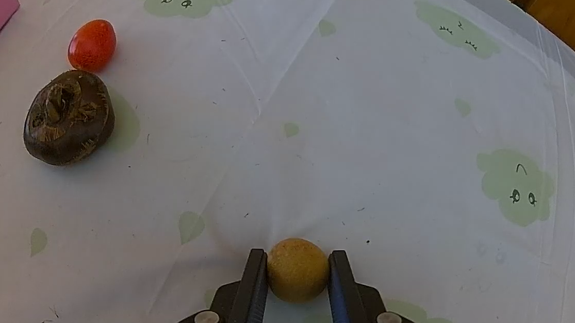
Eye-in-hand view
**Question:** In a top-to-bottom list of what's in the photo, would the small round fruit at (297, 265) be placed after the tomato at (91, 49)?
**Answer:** yes

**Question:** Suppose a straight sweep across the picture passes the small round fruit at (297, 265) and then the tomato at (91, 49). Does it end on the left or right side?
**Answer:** left

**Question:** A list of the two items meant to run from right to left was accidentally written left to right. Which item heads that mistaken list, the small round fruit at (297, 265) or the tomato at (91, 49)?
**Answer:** the tomato

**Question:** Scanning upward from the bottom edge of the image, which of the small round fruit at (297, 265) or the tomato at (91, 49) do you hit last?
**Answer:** the tomato

